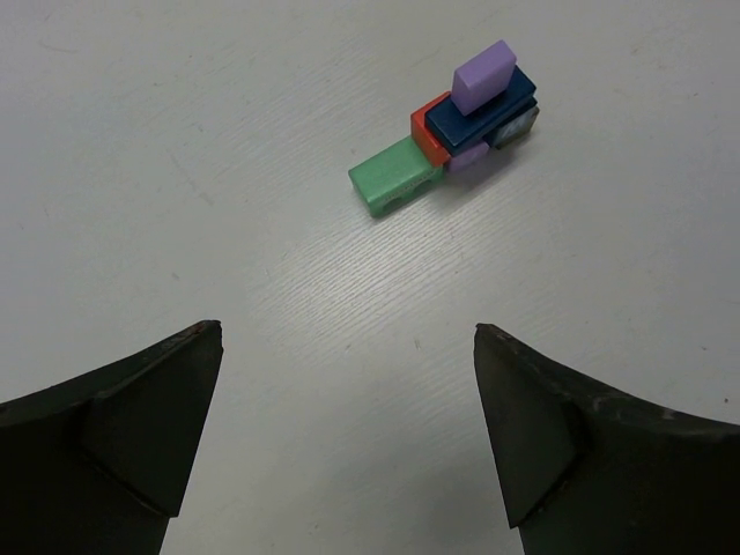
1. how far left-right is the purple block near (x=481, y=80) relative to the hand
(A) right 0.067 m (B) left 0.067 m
A
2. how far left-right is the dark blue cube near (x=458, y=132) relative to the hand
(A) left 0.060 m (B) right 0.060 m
B
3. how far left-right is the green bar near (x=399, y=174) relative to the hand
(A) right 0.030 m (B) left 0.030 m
A
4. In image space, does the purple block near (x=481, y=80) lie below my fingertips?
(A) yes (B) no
B
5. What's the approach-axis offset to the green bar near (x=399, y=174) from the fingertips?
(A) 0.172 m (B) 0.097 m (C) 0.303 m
A
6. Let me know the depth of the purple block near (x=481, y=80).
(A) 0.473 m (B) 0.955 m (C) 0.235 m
C
